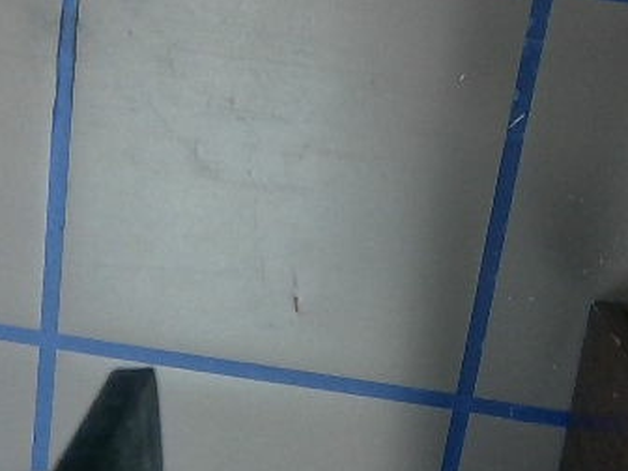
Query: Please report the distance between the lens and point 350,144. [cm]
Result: 46.0 cm.
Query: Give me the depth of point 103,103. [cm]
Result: 46.5 cm.
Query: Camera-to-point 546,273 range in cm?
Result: 47.4 cm.
